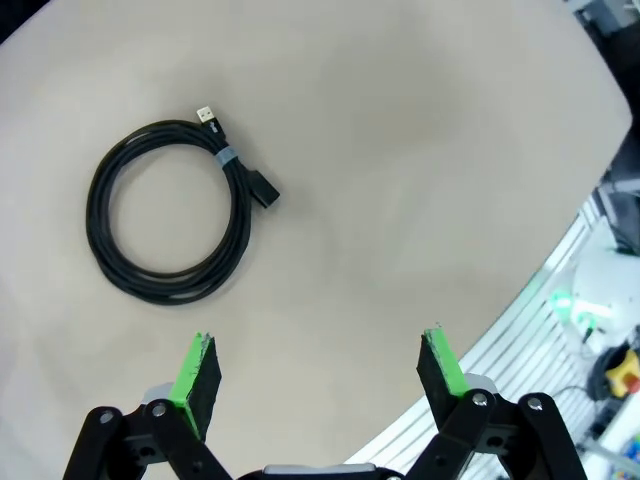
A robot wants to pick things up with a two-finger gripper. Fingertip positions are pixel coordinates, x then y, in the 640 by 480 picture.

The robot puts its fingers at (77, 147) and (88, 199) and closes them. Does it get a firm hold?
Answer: No

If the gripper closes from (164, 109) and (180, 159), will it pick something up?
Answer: Yes

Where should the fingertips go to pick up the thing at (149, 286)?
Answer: [[206, 213], [257, 277]]

